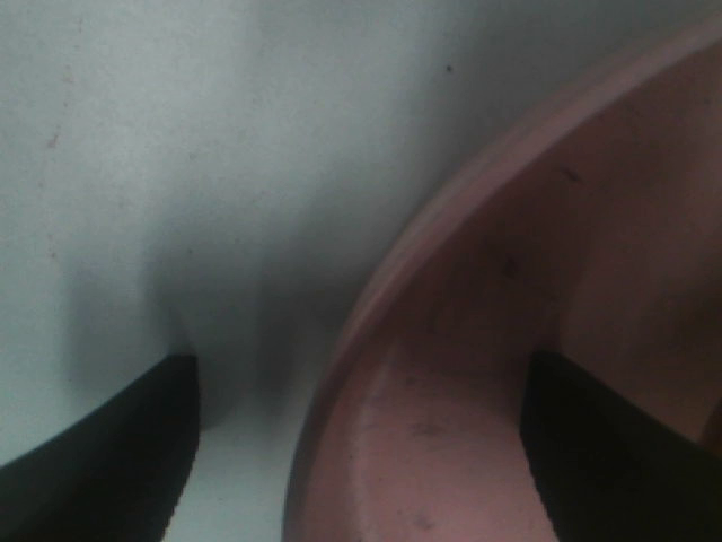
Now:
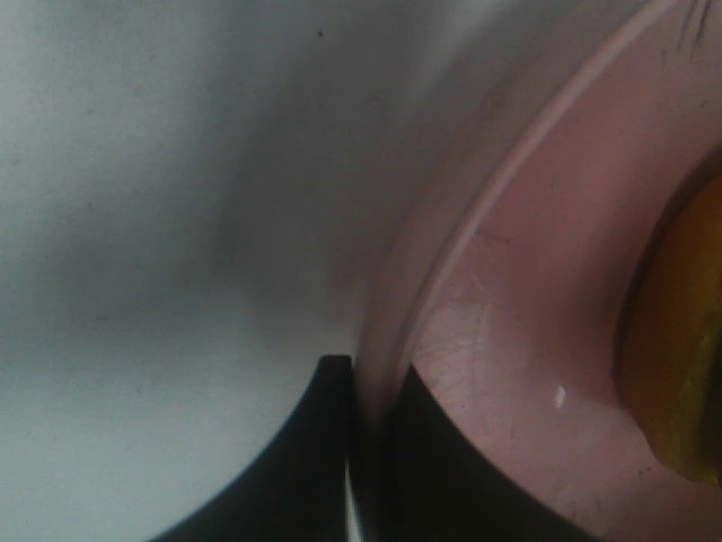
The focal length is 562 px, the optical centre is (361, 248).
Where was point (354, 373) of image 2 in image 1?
on the gripper
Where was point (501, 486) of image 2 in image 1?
on the gripper
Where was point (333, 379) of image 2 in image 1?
on the gripper
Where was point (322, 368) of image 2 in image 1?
on the gripper
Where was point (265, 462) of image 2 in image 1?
on the gripper
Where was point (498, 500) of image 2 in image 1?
on the gripper
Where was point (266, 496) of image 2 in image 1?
on the gripper
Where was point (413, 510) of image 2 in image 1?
on the gripper
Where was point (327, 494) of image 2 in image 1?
on the gripper
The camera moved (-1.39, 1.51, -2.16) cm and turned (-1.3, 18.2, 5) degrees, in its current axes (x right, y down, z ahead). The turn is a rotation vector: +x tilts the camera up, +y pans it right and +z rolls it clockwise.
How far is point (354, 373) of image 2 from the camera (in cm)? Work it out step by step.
In image 1: it moves with the camera, so can't triangulate
Depth: about 11.1 cm
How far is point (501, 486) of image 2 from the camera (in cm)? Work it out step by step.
In image 1: it moves with the camera, so can't triangulate
Depth: about 7.1 cm
